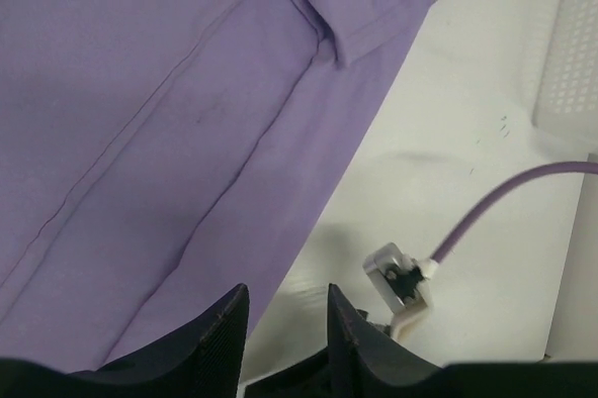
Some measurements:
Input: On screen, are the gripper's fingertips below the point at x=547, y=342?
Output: No.
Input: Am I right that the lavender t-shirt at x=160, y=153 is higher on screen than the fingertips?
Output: Yes.
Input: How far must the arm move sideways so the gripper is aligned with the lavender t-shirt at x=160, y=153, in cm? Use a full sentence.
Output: The lateral move that lines the hand up with the lavender t-shirt at x=160, y=153 is 8.7 cm left.
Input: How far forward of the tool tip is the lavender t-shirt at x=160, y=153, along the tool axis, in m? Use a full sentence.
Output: The lavender t-shirt at x=160, y=153 lies ahead of the gripper tips, along the gripper axis, by 0.127 m.
